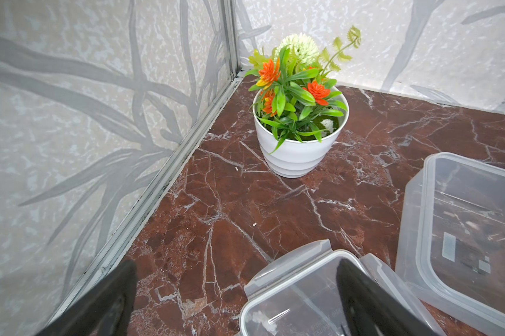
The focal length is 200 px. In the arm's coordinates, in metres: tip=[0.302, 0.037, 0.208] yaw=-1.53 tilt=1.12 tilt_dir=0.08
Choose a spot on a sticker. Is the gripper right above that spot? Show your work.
Sticker: pixel (449, 240)
Where the gripper would land: (250, 300)
Offset right in the picture ≈ 0.276 m
Offset up in the picture ≈ 0.064 m
Picture right, in the arm's axes = (cos(yaw), sin(yaw)) = (cos(-1.53), sin(-1.53)) = (0.041, -0.999)
Picture up, in the arm's axes = (-sin(yaw), cos(yaw)) = (0.999, 0.041)
Move = offset right · picture right + offset up · picture up = 0.276 · (0.041, -0.999) + 0.064 · (0.999, 0.041) = (0.075, -0.273) m
New position = tip + move = (0.302, 0.037) + (0.075, -0.273) = (0.377, -0.236) m
Distance to move = √(0.075² + (-0.273)²) = 0.283 m
Lined up (within 0.02 m)? 0.283 ≥ 0.02, so no
